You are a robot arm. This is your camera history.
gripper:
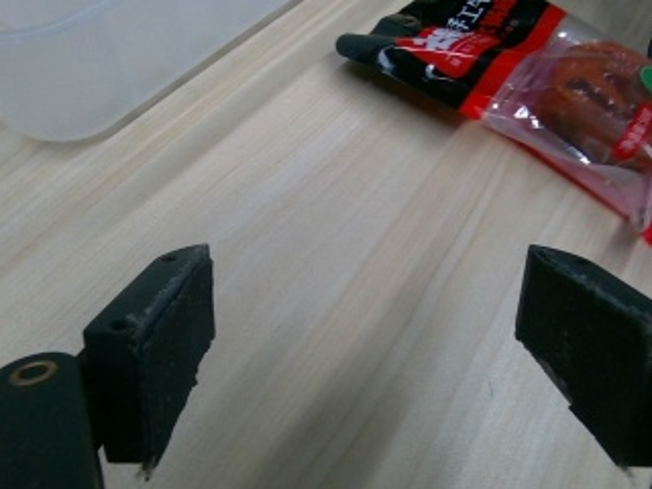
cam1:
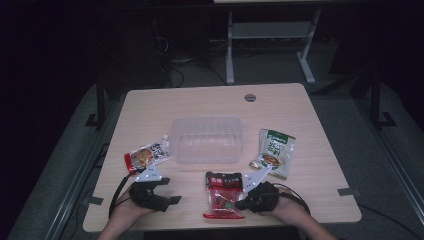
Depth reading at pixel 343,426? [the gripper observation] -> About 5.0 in.
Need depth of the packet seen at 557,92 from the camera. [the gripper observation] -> About 6.9 in.
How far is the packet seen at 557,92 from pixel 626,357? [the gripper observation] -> About 5.5 in.
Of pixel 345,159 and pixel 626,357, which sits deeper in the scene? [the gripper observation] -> Pixel 345,159.
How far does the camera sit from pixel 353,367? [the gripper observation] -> About 5.3 in.
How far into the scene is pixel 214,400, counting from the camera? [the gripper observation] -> About 4.9 in.
